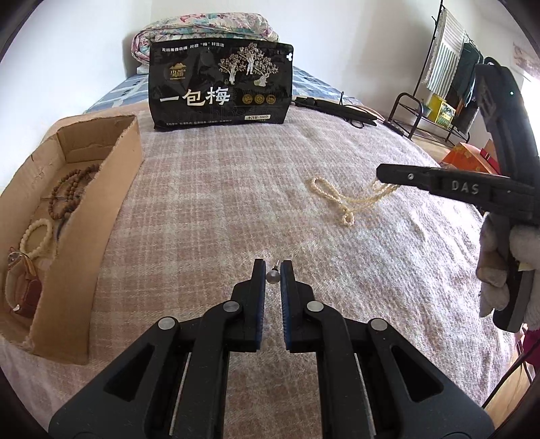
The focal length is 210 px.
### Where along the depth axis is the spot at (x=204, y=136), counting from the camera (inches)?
11.3 in

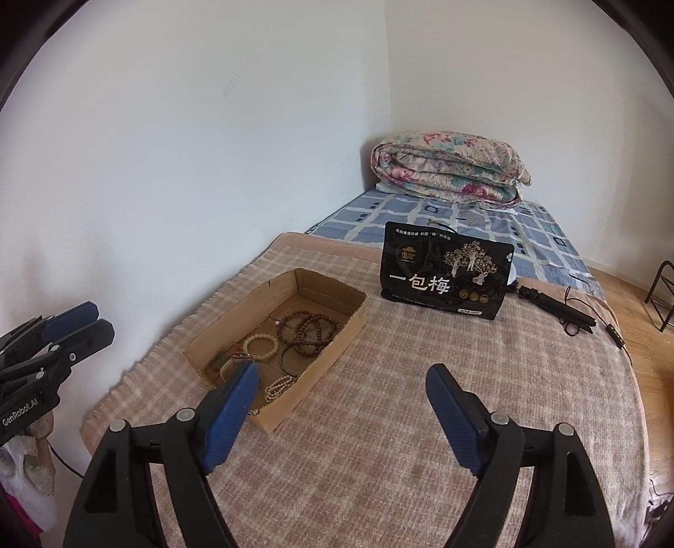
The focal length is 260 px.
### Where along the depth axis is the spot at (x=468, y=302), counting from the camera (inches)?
17.0 in

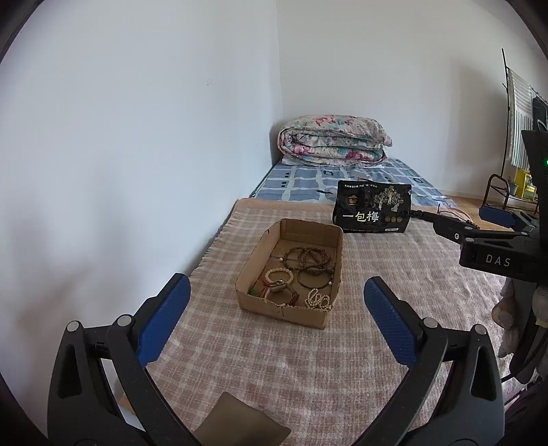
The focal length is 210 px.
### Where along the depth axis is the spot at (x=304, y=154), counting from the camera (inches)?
50.7 in

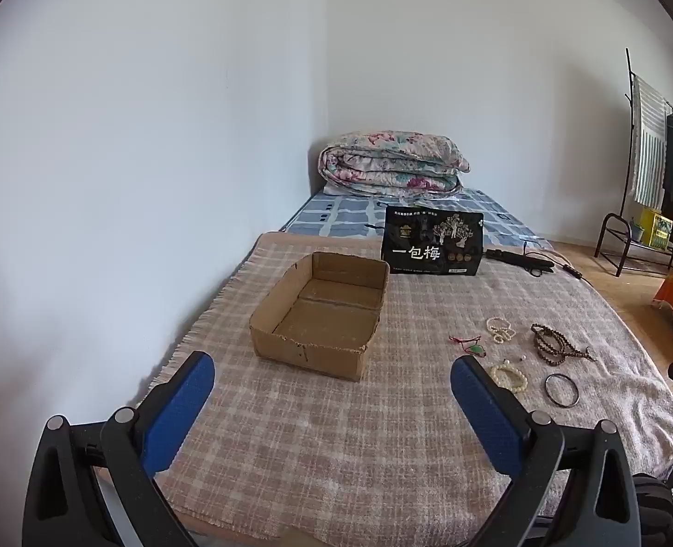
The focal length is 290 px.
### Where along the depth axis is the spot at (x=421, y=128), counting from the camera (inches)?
62.3 in

